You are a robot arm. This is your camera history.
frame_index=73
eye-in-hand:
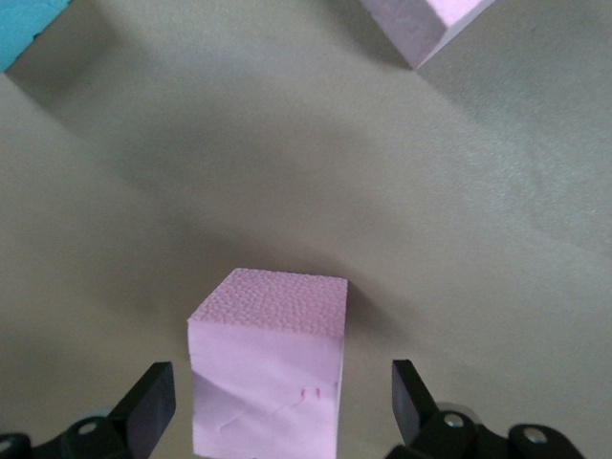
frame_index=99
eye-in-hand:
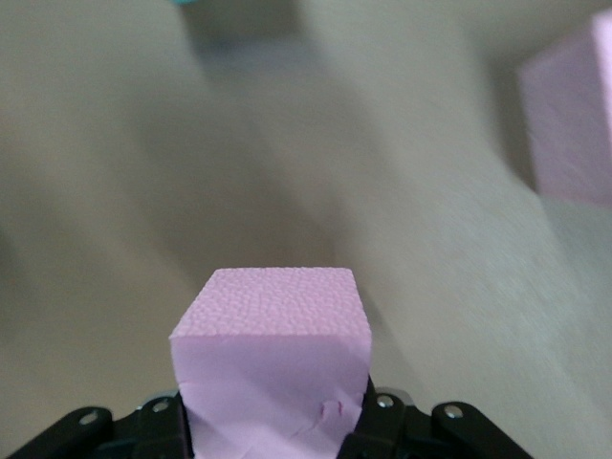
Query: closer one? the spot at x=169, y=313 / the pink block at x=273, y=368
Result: The pink block at x=273, y=368.
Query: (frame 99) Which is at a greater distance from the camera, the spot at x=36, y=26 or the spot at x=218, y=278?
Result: The spot at x=36, y=26 is further away.
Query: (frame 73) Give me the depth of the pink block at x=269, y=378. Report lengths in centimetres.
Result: About 13.7 cm from the camera.
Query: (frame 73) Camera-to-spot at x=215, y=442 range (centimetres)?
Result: It's about 14.7 cm away.
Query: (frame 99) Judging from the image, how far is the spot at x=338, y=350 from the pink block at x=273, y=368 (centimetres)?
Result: Approximately 2.1 cm.
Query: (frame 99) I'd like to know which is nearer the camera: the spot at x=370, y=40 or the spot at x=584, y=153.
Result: I'd say the spot at x=584, y=153.
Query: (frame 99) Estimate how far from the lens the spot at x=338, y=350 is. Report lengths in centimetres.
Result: Estimated at 11.4 cm.
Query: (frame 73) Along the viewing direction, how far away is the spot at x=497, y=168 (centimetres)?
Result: Somewhere near 16.7 cm.
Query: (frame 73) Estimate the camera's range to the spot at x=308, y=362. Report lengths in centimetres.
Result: 13.3 cm from the camera.
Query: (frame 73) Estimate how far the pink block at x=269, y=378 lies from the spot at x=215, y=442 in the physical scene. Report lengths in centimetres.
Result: Roughly 3.9 cm in a straight line.
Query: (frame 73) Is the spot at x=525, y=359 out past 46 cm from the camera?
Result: no
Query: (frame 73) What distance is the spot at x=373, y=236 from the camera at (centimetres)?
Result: Approximately 18.2 cm.
